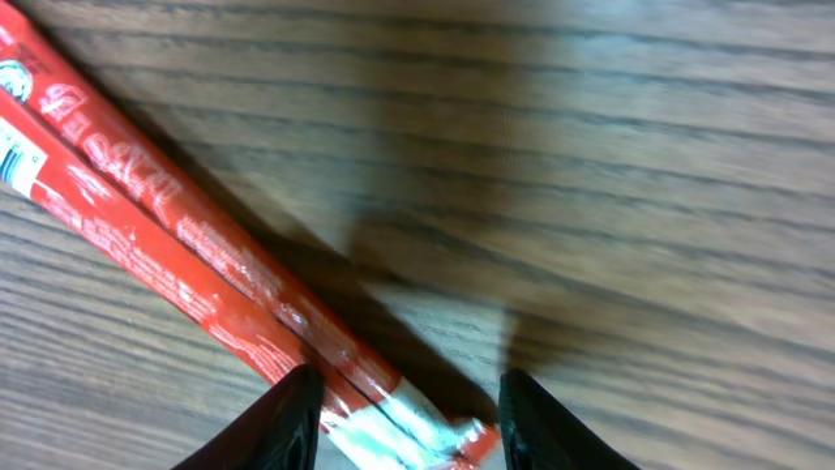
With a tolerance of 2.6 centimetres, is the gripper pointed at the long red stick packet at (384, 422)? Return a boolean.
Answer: True
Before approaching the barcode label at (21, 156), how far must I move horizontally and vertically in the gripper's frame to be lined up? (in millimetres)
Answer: 82 millimetres left and 49 millimetres up
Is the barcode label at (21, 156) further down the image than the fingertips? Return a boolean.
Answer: False
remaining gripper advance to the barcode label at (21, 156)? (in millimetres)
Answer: Approx. 14 millimetres
